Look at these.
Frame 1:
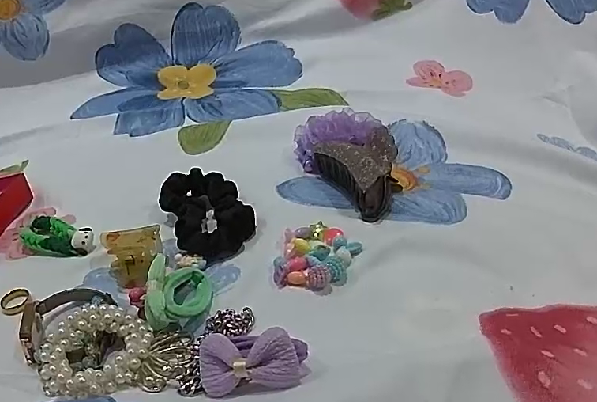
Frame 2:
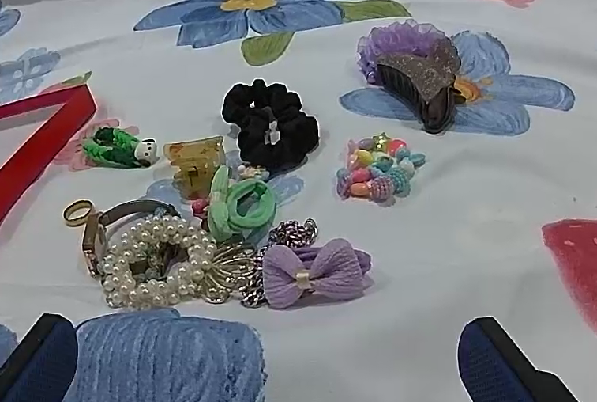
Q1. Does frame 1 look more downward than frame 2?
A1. no

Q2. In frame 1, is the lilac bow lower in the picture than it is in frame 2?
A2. yes

